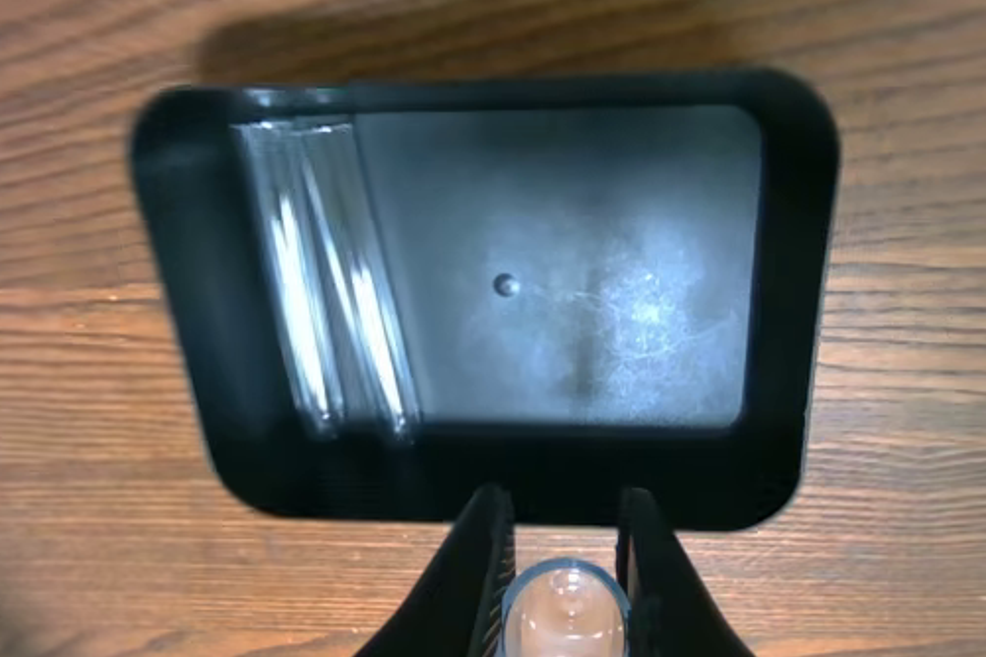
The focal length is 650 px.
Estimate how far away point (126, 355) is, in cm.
23.9
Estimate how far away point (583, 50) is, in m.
0.19
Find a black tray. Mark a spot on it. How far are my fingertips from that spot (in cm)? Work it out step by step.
Where the fingertips would meet: pixel (567, 526), depth ≈ 9.9 cm
Black tray: pixel (683, 431), depth ≈ 22.6 cm
Ahead = object depth − fingertip depth = 22.6 − 9.9 = 12.7 cm
Right of the fingertips ≈ 4.1 cm
Down from the fingertips ≈ 0.5 cm
Distance = √(ahead² + right² + down²) = √(12.7² + 4.1² + 0.5²) = 13.4 cm
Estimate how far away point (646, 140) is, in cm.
19.4
